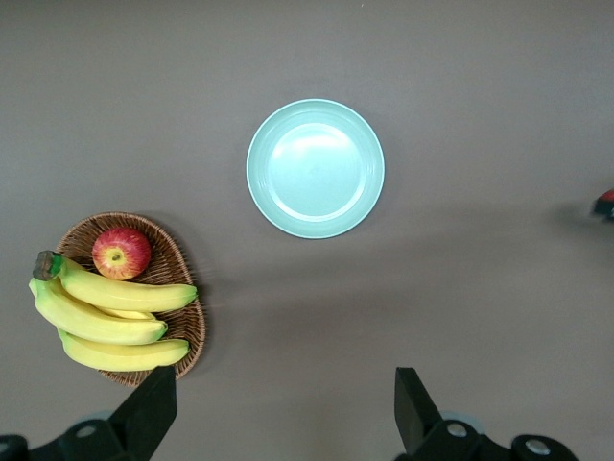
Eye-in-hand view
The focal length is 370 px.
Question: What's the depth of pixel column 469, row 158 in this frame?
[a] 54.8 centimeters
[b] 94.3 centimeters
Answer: a

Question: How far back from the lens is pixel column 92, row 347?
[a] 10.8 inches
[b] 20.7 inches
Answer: b

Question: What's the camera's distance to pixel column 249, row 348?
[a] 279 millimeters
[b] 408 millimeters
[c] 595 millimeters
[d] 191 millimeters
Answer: c

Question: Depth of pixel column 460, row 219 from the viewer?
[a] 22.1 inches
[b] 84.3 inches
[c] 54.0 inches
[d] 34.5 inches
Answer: a

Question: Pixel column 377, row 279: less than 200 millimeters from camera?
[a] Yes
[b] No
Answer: b

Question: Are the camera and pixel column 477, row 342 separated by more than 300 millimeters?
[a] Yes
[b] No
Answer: a

